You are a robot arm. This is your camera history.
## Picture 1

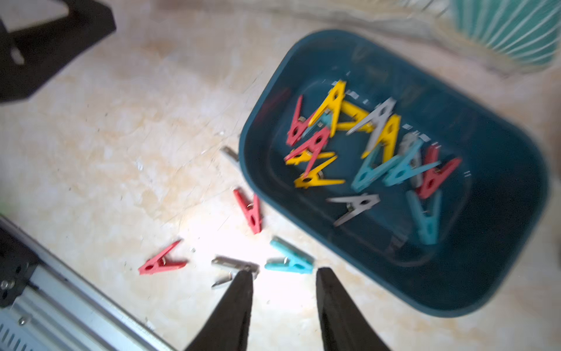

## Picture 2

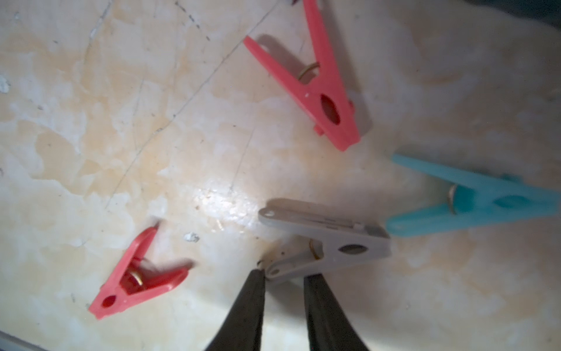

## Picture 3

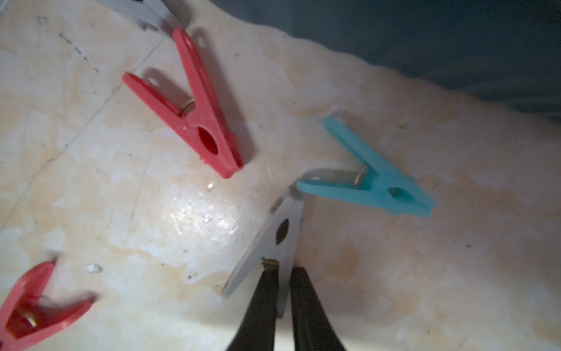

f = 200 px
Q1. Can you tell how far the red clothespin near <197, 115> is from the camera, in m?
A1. 0.076

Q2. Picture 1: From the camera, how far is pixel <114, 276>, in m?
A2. 0.255

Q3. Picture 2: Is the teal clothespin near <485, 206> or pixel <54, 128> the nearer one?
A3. teal clothespin near <485, 206>

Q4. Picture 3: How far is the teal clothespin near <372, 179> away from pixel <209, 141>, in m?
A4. 0.070

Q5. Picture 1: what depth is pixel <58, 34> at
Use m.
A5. 0.124

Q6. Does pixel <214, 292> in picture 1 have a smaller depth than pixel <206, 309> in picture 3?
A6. No.

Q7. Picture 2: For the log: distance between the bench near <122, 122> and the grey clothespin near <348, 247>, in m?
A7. 0.121

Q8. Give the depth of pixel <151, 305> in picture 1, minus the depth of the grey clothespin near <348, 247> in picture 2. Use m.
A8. 0.163

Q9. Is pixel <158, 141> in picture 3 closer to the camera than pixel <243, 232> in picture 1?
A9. Yes.

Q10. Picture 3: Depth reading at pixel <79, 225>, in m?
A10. 0.096

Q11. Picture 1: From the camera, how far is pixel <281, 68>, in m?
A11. 0.183

